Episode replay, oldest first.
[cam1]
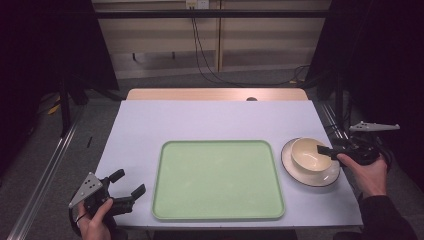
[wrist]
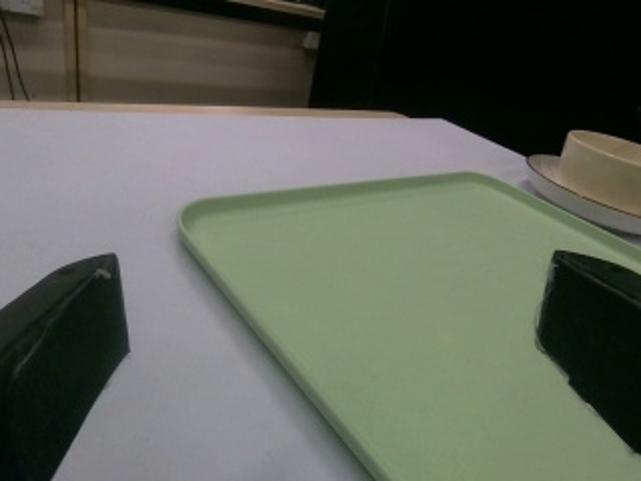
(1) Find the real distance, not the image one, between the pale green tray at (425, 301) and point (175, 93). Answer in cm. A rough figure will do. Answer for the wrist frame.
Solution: 154 cm
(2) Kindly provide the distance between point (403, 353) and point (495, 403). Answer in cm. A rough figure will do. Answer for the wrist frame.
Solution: 5 cm
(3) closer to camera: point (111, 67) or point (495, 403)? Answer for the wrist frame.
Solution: point (495, 403)
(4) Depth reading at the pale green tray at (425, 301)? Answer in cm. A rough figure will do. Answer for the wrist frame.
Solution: 27 cm
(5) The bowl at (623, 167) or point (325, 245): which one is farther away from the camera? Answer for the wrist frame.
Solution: the bowl at (623, 167)
